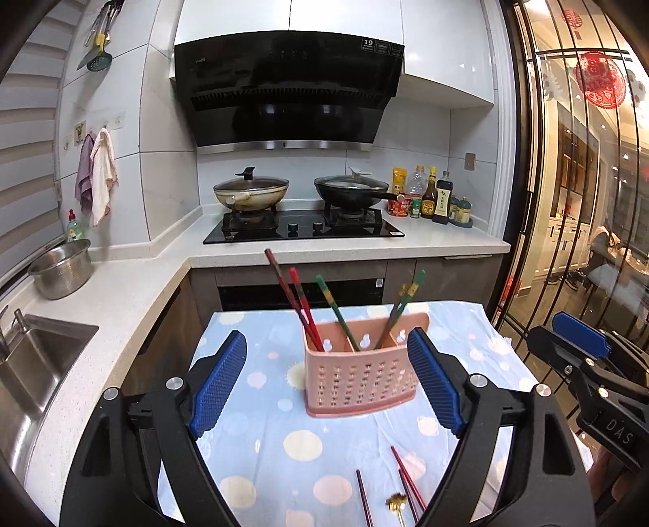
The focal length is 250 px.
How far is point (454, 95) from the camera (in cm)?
86.6
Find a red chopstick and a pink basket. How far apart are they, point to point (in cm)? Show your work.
Red chopstick: pixel (291, 271), depth: about 30.6 cm
Pink basket: pixel (345, 383), depth: about 30.0 cm
Difference in the image plane: about 16.2 cm
Depth difference = 30.6 - 30.0 = 0.6 cm
Distance = sqrt(difference in the image plane^2 + depth difference^2) = sqrt(16.2^2 + 0.6^2) = 16.2 cm
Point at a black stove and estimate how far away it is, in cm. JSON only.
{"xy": [271, 223], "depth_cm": 98.1}
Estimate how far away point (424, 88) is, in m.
0.889
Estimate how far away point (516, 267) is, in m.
0.940
